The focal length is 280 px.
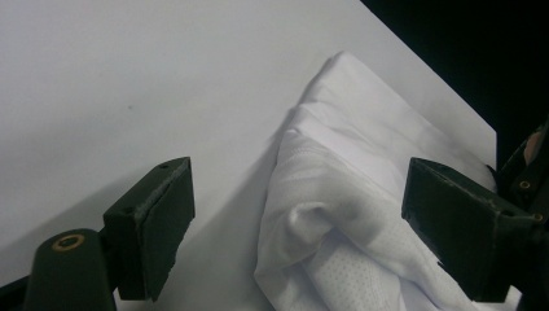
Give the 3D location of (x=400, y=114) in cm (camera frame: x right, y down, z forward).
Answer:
(11.9, -3.9, 26.5)

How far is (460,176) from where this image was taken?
0.262 ft

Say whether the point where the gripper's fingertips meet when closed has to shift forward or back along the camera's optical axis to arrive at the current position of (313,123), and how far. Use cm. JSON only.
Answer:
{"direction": "forward", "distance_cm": 7.2}

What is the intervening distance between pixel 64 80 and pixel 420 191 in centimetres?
14.3

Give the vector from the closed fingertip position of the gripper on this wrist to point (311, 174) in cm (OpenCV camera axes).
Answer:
(0.8, 0.1, 2.2)

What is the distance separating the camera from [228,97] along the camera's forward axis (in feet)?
0.53

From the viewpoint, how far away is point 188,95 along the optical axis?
0.15 metres

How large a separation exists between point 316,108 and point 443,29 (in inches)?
12.87

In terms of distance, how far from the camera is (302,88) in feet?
0.67

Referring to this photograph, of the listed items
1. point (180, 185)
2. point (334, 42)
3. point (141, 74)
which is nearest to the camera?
point (180, 185)

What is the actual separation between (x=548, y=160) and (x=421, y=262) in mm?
160

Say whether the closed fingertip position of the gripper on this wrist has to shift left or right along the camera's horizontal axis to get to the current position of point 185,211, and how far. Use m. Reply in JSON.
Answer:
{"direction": "left", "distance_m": 0.037}

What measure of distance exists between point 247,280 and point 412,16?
44.7 cm

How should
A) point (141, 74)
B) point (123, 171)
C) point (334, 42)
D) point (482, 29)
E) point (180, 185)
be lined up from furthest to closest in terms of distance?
point (482, 29), point (334, 42), point (141, 74), point (123, 171), point (180, 185)

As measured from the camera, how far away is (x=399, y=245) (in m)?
0.12

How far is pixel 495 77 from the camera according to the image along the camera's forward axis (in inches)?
15.51

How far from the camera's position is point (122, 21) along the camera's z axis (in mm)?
149

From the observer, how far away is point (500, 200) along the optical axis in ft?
0.22

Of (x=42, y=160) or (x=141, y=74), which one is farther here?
(x=141, y=74)

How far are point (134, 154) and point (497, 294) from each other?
124 mm

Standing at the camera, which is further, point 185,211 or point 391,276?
point 391,276

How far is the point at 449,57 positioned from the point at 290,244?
435 millimetres

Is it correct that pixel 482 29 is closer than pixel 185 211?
No

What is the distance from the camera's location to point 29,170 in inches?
3.69

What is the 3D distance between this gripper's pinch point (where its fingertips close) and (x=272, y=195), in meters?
0.03

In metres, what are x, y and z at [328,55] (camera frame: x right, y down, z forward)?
(0.048, -0.091, 0.253)

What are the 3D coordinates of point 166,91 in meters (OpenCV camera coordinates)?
(-0.054, -0.032, 0.140)
